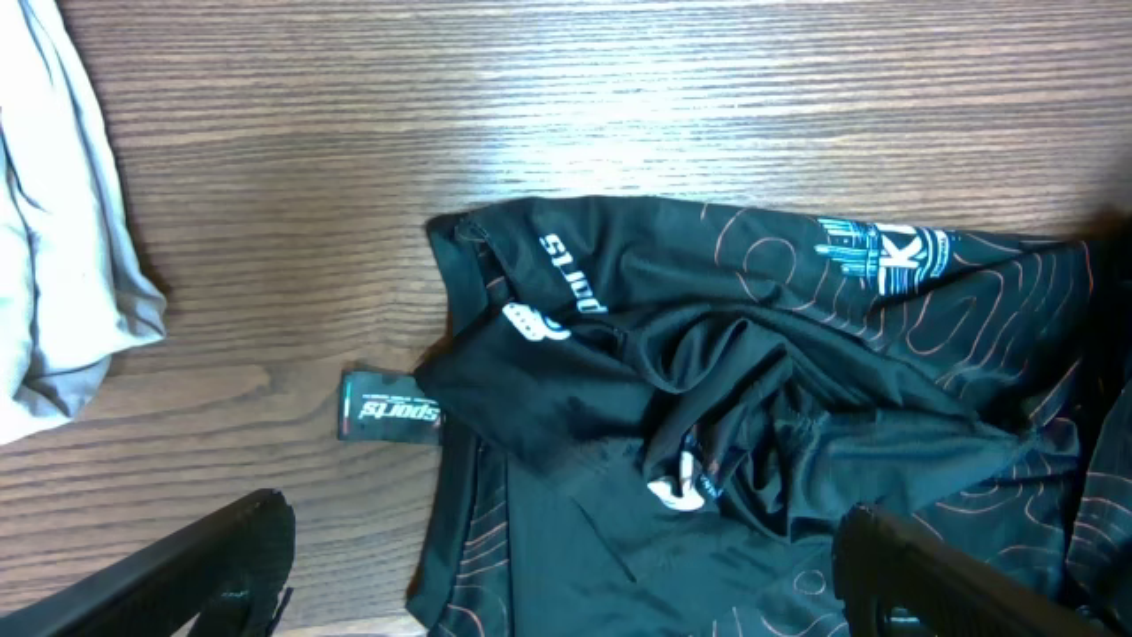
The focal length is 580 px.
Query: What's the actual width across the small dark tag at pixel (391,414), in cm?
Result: 2.9
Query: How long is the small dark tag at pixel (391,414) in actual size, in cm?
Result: 4.0
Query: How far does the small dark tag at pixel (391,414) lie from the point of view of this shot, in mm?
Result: 245
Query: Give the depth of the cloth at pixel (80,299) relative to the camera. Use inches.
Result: 7.4
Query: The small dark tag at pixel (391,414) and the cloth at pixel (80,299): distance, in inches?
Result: 4.5
